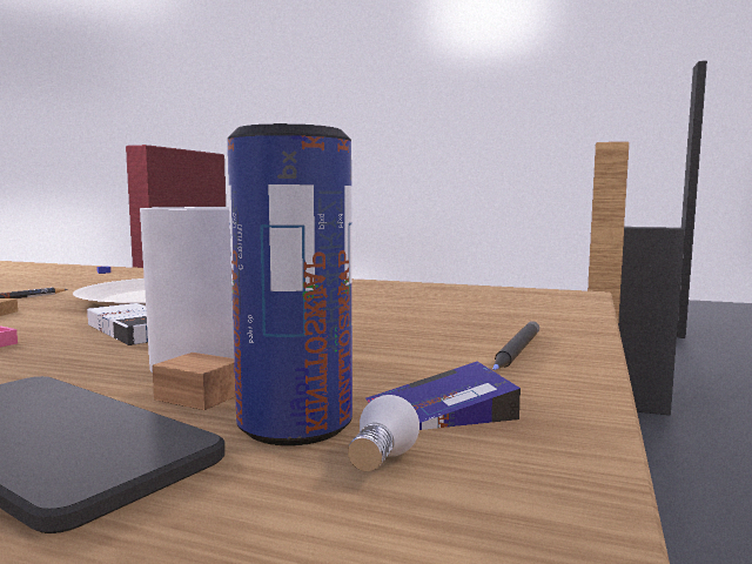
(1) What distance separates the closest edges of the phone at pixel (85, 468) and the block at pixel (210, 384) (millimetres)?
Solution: 22
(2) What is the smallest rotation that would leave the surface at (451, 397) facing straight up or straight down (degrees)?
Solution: 14
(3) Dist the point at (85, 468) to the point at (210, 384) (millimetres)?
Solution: 88
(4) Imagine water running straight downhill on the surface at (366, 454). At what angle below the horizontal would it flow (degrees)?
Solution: 90
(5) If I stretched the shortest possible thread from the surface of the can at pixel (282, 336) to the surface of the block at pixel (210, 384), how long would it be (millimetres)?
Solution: 25
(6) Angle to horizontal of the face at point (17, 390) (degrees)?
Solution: 0
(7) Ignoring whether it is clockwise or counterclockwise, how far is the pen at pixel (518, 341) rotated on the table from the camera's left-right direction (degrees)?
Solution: 65
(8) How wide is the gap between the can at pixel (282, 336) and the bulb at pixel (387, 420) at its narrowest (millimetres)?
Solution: 14
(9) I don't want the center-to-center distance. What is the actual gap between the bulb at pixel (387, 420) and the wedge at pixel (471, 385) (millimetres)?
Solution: 13
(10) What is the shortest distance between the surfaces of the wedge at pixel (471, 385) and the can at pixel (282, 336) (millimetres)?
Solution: 15
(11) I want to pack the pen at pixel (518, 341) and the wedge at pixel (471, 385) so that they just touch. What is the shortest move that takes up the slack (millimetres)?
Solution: 23
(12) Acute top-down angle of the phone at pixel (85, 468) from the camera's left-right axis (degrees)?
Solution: 35
